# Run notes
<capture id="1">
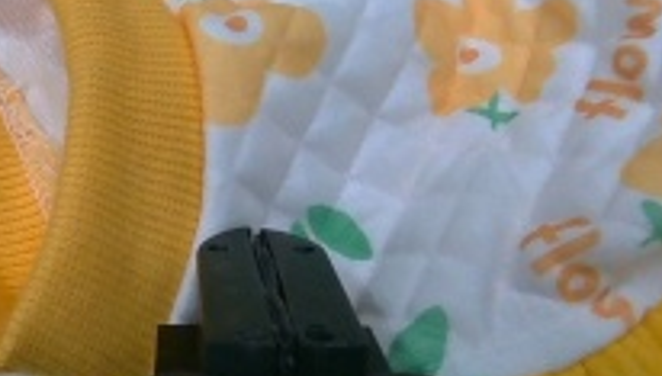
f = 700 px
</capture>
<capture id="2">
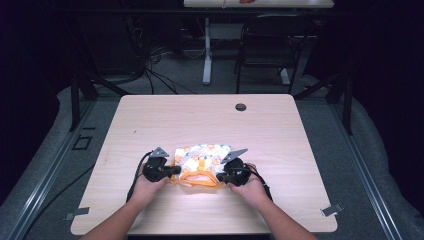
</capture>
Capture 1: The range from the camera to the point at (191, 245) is 89 millimeters.
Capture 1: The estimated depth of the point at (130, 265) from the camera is 83 millimeters.
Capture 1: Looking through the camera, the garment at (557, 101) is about 101 millimeters away.
